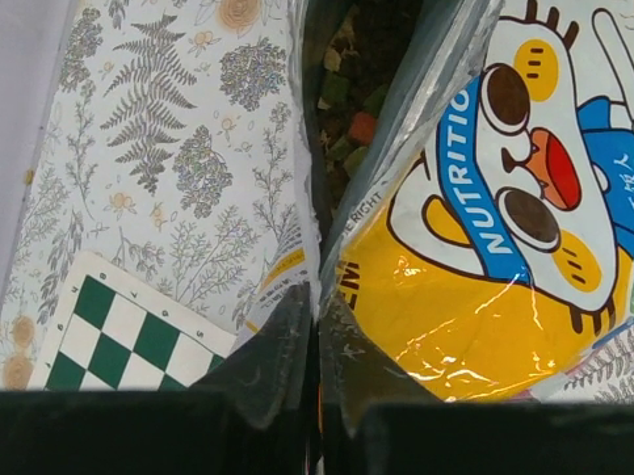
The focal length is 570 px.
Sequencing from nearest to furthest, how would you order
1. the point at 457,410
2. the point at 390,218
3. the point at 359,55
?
the point at 457,410, the point at 390,218, the point at 359,55

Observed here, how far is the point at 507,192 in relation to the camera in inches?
7.41

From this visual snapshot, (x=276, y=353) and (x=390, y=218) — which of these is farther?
(x=390, y=218)

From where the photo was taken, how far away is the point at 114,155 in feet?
1.636

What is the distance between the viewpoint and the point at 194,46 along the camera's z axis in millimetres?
473

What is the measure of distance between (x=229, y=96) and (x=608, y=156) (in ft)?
1.022

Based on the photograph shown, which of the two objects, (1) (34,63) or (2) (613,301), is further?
(1) (34,63)

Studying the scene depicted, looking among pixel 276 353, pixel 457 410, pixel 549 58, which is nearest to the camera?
pixel 457 410

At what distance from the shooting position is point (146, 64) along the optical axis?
1.614ft

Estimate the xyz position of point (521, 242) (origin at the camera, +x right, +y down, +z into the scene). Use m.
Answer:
(0.064, 0.001, 0.175)

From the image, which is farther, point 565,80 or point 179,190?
point 179,190

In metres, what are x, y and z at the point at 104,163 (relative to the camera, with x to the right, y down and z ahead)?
(-0.189, -0.066, 0.502)

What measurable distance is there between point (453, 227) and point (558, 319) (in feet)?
0.139

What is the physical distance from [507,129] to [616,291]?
0.220 feet

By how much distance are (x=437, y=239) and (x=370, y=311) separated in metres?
0.030

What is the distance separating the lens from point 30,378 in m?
0.517

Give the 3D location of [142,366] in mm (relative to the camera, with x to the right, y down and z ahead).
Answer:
(-144, 107, 469)

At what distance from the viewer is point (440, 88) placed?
0.458ft

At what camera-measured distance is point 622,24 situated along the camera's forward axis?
0.228 metres

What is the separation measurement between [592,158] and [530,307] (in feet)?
0.277

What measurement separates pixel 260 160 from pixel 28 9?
282 millimetres

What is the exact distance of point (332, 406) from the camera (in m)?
0.075

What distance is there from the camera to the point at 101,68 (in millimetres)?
512
